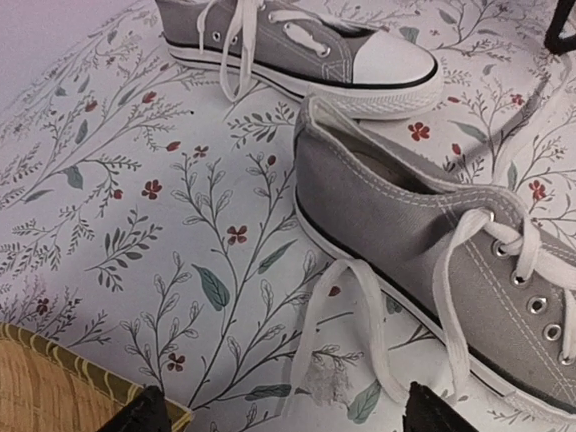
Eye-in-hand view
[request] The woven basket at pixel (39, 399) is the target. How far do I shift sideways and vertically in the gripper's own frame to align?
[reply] left: 17.3 cm, down: 9.3 cm
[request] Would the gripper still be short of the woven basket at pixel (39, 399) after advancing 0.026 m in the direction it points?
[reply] yes
